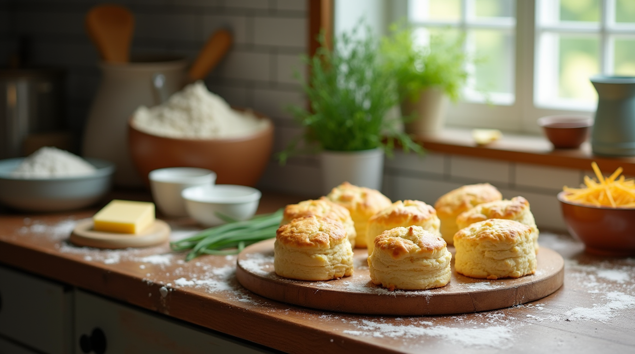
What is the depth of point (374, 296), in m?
1.49
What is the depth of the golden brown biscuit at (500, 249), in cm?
151.1
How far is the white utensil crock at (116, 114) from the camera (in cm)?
199.5
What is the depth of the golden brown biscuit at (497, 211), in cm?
157.7
